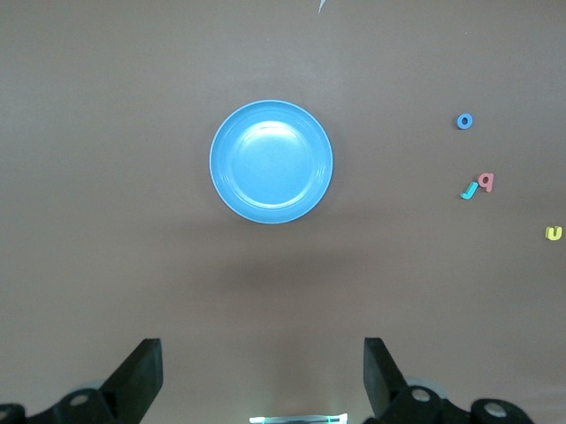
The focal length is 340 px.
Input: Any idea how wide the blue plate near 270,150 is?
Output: 19.7cm
